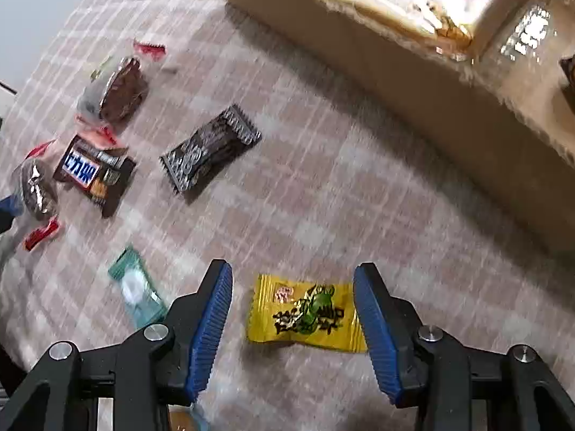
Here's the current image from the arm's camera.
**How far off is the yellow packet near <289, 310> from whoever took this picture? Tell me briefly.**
Estimated at 12.2 cm.

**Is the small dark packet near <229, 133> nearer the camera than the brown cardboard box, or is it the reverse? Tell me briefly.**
The brown cardboard box, I think.

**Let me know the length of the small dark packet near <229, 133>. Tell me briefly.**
around 5.1 cm

